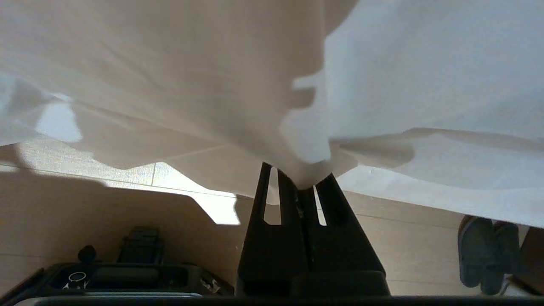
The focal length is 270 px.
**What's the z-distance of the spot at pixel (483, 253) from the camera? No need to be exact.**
roughly 88 centimetres

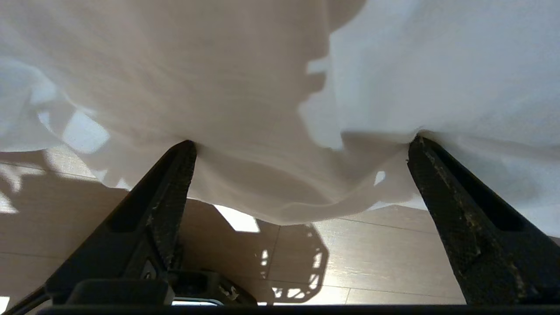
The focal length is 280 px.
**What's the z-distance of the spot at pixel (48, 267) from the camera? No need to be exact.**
roughly 66 centimetres

